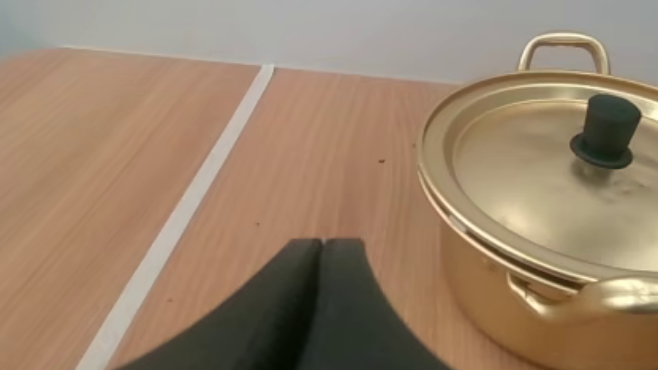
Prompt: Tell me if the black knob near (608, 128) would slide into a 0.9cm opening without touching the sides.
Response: nope

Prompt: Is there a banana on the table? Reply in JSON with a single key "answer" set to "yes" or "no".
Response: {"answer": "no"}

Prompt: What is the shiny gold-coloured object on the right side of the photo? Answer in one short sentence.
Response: It is a cooking pot with a lid.

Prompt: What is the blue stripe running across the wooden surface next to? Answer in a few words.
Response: The stripe is white, not blue.

